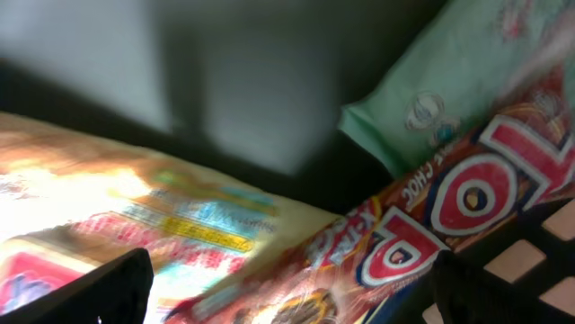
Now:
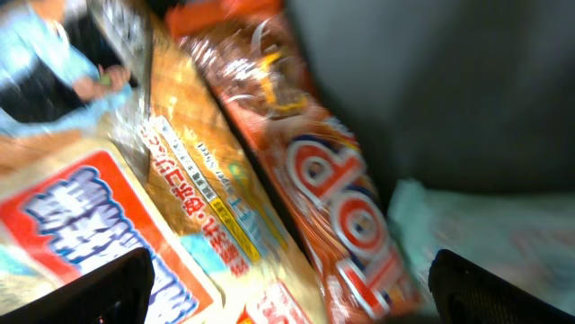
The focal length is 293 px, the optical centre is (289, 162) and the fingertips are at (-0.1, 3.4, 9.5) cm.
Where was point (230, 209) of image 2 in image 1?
[184, 218]
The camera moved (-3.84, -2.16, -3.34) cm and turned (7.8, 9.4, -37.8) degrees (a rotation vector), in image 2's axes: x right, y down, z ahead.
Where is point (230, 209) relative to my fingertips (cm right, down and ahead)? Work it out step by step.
Same point in image 1: (184, 218)
Lens distortion: small
Corrected for the turn = (184, 218) rotated by (-7.8, -9.4, 37.8) degrees = (99, 162)
Parallax in x = 99 - 230 = -131 px
Pixels from centre = 99 - 289 = -190 px
Depth = (focal length * move right - pixels from centre * move ahead) / parallax = (293 * (-3.84) - (-190) * (-3.34)) / (-131) = (-1125.12 - 634.6) / (-131) = -1759.72 / (-131) = 13.4 cm
Right of the camera = (x - centre x) * depth / focal length = (230 - 289) * 13.4 / 293 = -2.7 cm
Down from the camera = (y - centre y) * depth / focal length = (209 - 162) * 13.4 / 293 = 2.1 cm
Offset = (right, down, depth) - fingertips = (-2.7, 2.1, 13.4) - (-0.1, 3.4, 9.5) = (-2.6, -1.3, 3.9) cm
Between the fingers? no
